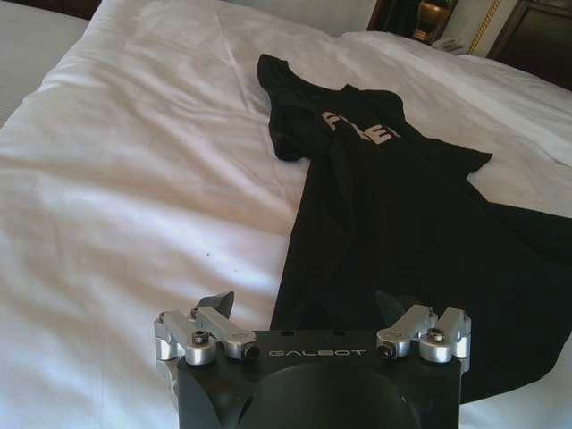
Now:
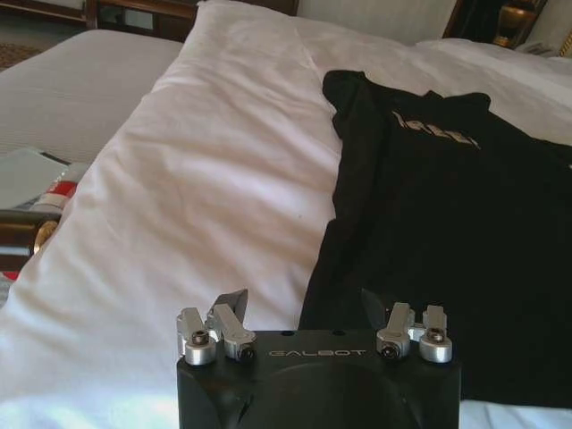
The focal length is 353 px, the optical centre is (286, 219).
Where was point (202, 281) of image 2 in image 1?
[78, 366]
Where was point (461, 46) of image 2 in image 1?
[384, 39]
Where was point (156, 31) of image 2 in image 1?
[60, 2]
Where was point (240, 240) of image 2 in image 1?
[133, 299]
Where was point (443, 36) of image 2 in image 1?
[368, 28]
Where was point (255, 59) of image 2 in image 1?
[167, 52]
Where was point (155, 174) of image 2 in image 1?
[25, 214]
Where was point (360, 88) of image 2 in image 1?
[281, 92]
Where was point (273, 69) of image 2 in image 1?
[187, 65]
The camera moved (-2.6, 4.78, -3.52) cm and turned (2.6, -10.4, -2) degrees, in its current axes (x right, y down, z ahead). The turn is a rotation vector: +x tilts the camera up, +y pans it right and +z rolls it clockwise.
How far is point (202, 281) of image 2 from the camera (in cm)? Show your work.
Match in image 1: (78, 366)
Lens distortion: small
Corrected for the turn = (78, 366) rotated by (-2.6, 10.4, 2) degrees = (149, 366)
Shift in y = 366 - 281 = 85 px
Pixels from centre = 366 - 219 = 147 px
Depth = (focal length × move down - pixels from centre × move ahead) / shift = (353 × 4.78 - 147 × (-3.52)) / 85 = (1687.34 - (-517.44)) / 85 = 2204.78 / 85 = 25.9 cm
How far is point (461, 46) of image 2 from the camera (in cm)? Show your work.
Match in image 1: (384, 39)
Lens distortion: small
Corrected for the turn = (384, 39) rotated by (-2.6, 10.4, 2) degrees = (461, 52)
Shift in y = 52 - 46 = 6 px, too small to triangulate
Estimated depth ≈ 156.5 cm
